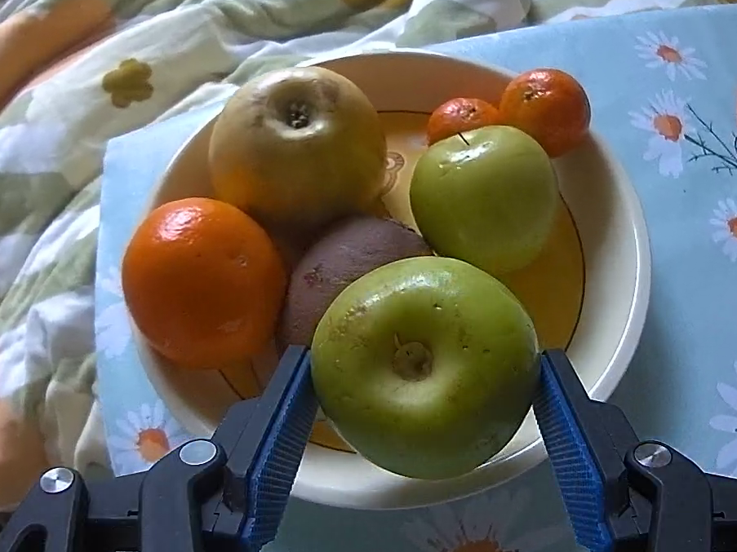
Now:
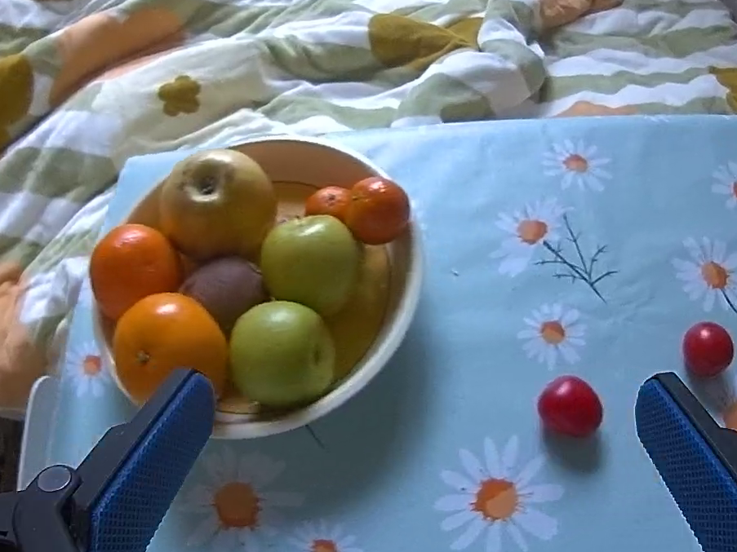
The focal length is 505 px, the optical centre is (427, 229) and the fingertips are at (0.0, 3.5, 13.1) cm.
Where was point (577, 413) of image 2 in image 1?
out of view
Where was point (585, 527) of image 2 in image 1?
out of view
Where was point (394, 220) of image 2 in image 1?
[577, 121]
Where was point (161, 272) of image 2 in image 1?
[258, 264]
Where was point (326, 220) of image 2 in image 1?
[495, 132]
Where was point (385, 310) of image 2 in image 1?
[584, 247]
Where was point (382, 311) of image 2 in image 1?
[578, 250]
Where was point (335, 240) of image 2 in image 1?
[526, 152]
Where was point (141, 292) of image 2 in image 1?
[231, 305]
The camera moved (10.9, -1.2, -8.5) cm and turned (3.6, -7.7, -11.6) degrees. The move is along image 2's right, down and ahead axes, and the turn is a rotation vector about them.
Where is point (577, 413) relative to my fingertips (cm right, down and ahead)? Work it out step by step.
Same point in image 1: out of view, so can't triangulate
Depth by eye ≈ 22.9 cm
Right of the camera ≈ 7.4 cm
Down from the camera ≈ 9.1 cm
Offset = (right, down, depth) − fingertips = (7.4, 9.1, 22.9) − (0.0, 3.5, 13.1) = (7.4, 5.6, 9.8) cm
Would closing now pinch that exact spot? no
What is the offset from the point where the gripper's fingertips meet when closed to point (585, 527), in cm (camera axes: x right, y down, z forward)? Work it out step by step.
Same point in image 1: out of view, so can't triangulate
Depth by eye ≈ 21.2 cm
Right of the camera ≈ 7.9 cm
Down from the camera ≈ 15.0 cm
Offset = (right, down, depth) − fingertips = (7.9, 15.0, 21.2) − (0.0, 3.5, 13.1) = (7.9, 11.5, 8.1) cm
Would closing now pinch that exact spot? no
